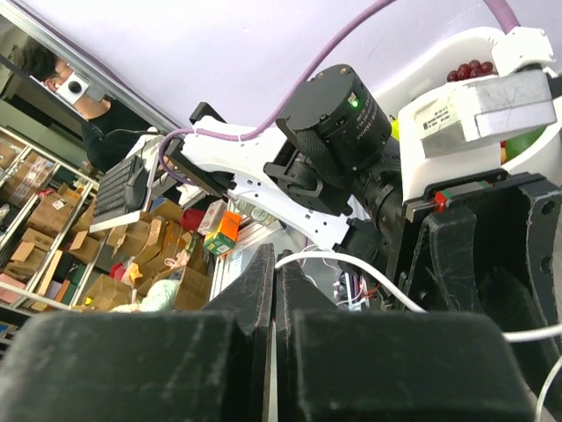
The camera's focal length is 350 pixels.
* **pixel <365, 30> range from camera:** 63.0 cm
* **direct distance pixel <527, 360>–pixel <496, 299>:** 3.4 cm
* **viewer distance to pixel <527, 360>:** 18.6 cm
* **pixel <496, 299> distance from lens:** 19.9 cm
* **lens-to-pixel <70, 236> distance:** 345.5 cm
